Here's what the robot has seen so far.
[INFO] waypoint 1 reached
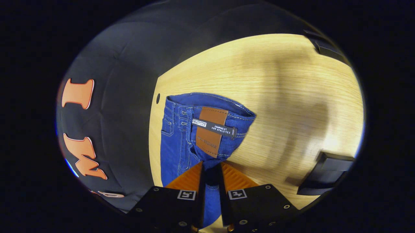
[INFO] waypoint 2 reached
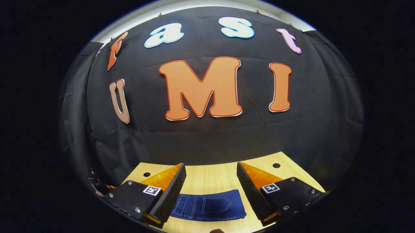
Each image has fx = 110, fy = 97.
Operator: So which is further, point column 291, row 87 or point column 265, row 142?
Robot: point column 265, row 142
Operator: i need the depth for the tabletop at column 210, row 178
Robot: roughly 508 mm
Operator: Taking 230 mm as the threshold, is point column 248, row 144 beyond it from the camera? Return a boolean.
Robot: true
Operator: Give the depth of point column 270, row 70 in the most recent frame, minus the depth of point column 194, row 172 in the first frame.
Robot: 283 mm
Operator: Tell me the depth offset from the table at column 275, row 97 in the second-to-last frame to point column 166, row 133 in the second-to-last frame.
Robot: roughly 177 mm
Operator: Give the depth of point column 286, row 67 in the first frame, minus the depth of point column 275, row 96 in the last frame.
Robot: -357 mm
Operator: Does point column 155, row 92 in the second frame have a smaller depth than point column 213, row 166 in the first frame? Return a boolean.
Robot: false
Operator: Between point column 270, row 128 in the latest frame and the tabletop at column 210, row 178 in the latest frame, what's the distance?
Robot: roughly 473 mm
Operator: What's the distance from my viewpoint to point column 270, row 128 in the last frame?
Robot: roughly 525 mm
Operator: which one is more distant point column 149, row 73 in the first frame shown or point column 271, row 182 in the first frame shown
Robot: point column 149, row 73 in the first frame shown
